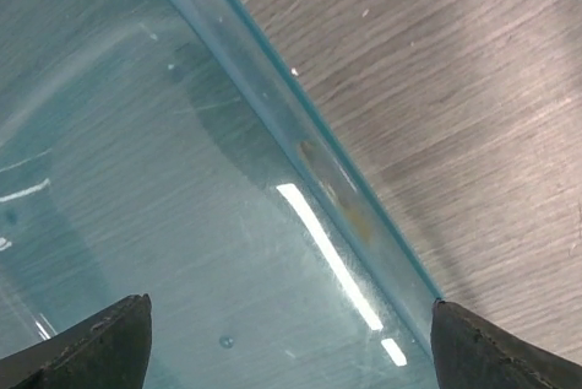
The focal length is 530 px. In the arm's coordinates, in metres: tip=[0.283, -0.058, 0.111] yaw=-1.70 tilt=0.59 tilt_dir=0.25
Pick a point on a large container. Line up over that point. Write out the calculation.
Large container: at (59, 147)
Where the gripper would land: (344, 213)
Error right in the image ≈ -0.143 m
Error up in the image ≈ 0.025 m
Image right, in the arm's axes = (cos(yaw), sin(yaw)) = (cos(-1.70), sin(-1.70)) = (-0.129, -0.992)
Image up, in the arm's axes = (-sin(yaw), cos(yaw)) = (0.992, -0.129)
Move = error right × image right + error up × image up = -0.143 × (-0.129, -0.992) + 0.025 × (0.992, -0.129) = (0.043, 0.139) m
Target = tip + move = (0.283, -0.058) + (0.043, 0.139) = (0.326, 0.081) m
Length of the move = √(0.043² + 0.139²) = 0.145 m
Lined up to begin with (within 0.02 m)? 0.145 ≥ 0.02, so no
